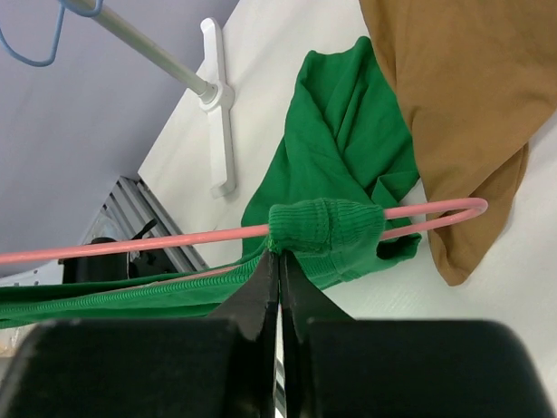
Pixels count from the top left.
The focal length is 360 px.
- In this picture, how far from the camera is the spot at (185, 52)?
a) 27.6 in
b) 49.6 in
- a)
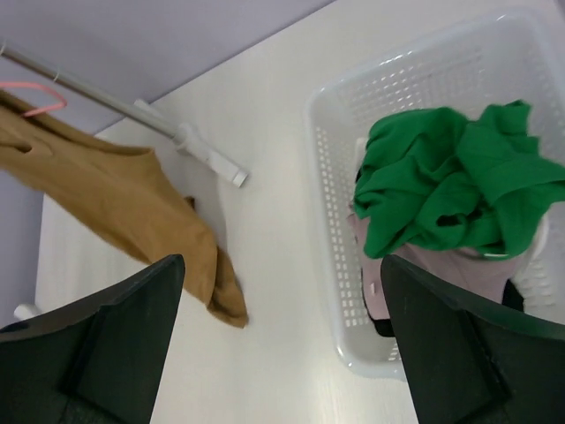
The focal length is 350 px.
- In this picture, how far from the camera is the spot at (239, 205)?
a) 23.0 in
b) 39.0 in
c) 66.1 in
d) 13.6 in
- a)
